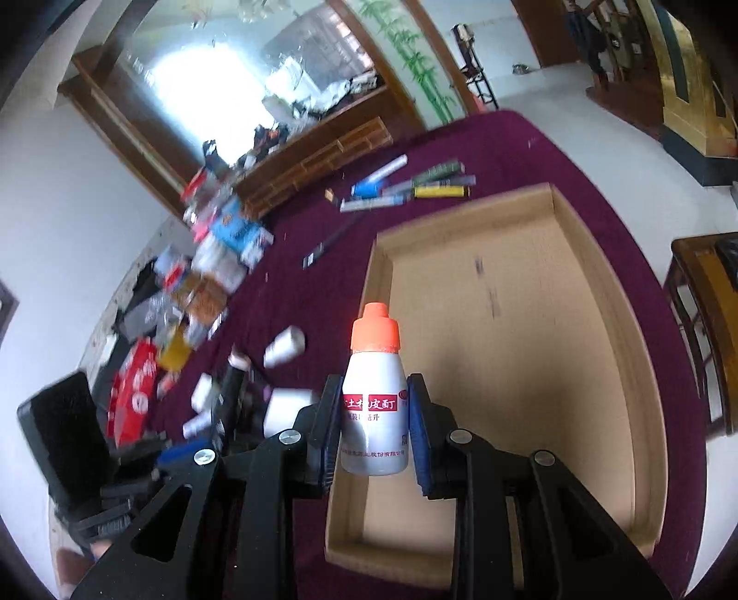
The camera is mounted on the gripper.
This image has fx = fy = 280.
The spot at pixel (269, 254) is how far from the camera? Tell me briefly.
It's 21.7 in away.
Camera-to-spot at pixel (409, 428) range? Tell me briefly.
Somewhere near 3.9 in.
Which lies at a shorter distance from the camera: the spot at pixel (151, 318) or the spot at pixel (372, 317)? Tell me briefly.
The nearer one is the spot at pixel (372, 317).
